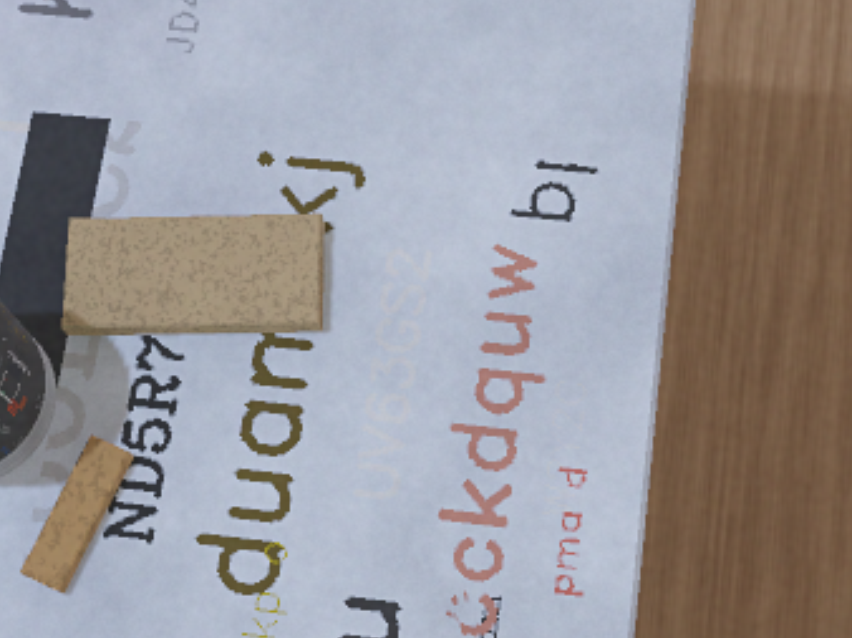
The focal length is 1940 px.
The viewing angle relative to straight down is 18°.
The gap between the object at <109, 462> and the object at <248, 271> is 36mm.
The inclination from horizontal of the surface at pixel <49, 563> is 0°.
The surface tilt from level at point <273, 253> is 0°.
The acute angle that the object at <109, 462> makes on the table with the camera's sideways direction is 65°.
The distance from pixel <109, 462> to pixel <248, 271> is 78mm.
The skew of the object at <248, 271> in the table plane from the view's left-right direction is 0°.
